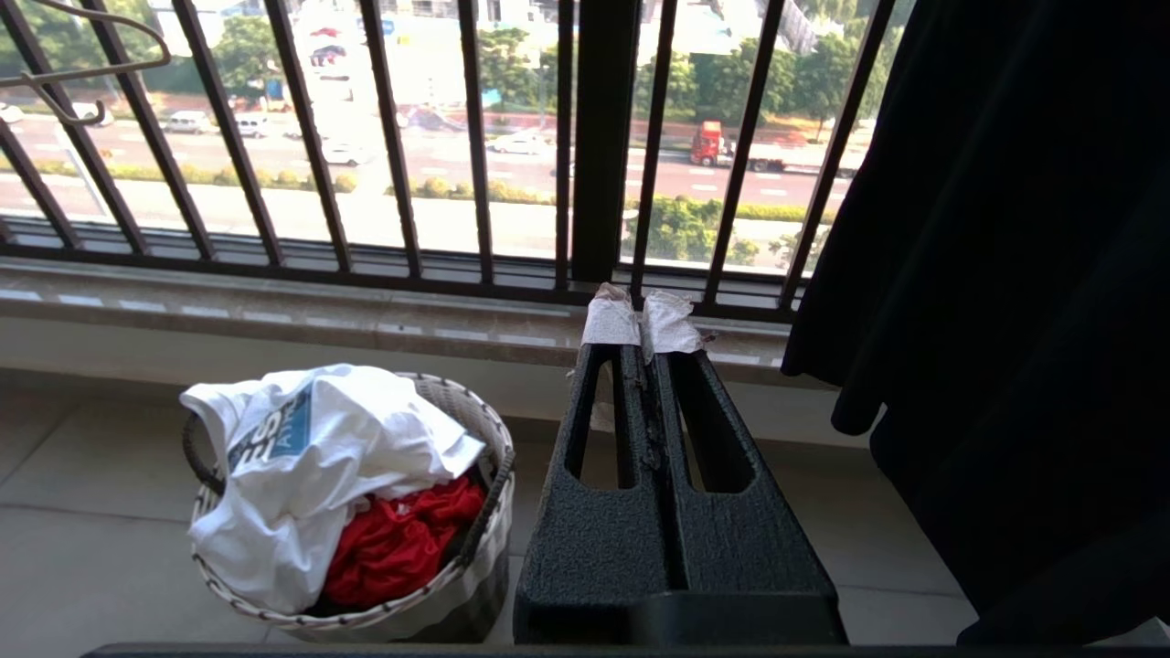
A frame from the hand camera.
I want to know how far the red cloth at (x=396, y=537) is from the basket at (x=449, y=613).
(A) 14.1 cm (B) 9.5 cm
Answer: A
gripper aperture needed for the red cloth at (x=396, y=537)?
(A) 19.7 cm (B) 10.4 cm (C) 2.9 cm (D) 5.5 cm
Answer: B
